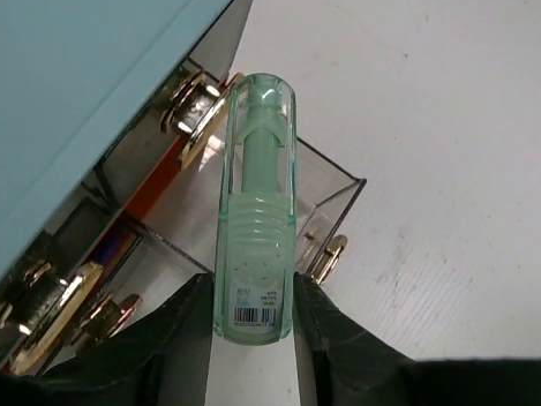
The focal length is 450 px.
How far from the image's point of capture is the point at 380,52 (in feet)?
1.045

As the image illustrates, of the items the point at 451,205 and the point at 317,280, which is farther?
the point at 451,205

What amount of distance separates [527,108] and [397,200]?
13.3 cm

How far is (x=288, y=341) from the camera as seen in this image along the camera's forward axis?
26.4cm

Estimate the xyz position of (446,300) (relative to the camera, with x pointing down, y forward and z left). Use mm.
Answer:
(64, 292, -116)

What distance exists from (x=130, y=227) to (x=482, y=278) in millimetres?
234

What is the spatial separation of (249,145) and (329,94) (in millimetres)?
178

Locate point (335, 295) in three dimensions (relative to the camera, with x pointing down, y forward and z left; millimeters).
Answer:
(57, 275, -40)

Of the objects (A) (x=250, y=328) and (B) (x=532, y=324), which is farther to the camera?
(B) (x=532, y=324)

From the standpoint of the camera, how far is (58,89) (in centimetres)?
11.8

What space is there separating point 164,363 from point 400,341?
23.5 cm

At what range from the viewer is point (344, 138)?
29.9 centimetres

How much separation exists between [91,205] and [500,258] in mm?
274

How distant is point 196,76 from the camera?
0.503 feet

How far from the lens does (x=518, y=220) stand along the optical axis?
317mm

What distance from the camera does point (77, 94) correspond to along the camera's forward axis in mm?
119

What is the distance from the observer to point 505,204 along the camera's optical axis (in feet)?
1.042

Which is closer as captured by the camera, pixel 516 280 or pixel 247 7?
pixel 247 7

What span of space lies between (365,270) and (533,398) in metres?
0.257

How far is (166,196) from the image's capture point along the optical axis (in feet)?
0.864

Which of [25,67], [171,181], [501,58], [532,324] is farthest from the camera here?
[501,58]

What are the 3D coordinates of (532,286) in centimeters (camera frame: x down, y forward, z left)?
(5.8, 31.0, -18.2)

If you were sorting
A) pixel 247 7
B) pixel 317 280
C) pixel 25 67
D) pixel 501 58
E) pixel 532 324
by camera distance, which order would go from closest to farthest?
pixel 25 67 < pixel 247 7 < pixel 317 280 < pixel 532 324 < pixel 501 58
